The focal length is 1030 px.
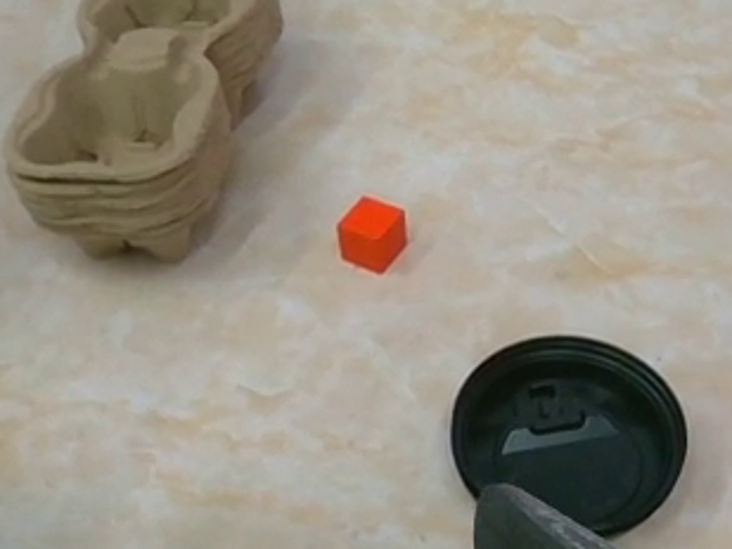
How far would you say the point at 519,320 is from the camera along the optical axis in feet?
1.66

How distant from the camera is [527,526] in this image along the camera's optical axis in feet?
0.42

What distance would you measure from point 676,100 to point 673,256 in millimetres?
123

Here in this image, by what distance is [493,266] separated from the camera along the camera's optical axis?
1.747 feet

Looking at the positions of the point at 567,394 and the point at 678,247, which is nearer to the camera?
the point at 567,394

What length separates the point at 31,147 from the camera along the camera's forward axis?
0.51 meters

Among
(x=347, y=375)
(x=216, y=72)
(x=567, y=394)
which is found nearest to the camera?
(x=567, y=394)

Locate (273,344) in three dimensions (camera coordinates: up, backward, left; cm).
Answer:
(-3.5, -50.7, 4.7)

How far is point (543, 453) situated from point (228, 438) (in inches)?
5.55

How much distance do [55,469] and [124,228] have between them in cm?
12.3

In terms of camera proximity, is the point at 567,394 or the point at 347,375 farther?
the point at 347,375

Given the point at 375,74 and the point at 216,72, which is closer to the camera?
the point at 216,72

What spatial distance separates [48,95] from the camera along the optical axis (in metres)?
0.53

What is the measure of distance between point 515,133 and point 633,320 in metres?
0.15

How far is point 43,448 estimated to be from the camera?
18.57 inches

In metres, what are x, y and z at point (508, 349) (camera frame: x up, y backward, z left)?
(-0.033, -0.454, -0.060)

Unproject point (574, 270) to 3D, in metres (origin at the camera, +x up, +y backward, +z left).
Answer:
(0.001, -0.525, -0.100)

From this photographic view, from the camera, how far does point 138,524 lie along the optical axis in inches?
17.36

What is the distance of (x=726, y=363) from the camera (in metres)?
0.48

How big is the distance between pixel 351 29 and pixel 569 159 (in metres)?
0.19

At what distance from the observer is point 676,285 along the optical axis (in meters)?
0.51

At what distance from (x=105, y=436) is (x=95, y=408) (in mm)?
18

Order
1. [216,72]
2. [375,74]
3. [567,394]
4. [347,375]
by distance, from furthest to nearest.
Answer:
[375,74]
[216,72]
[347,375]
[567,394]
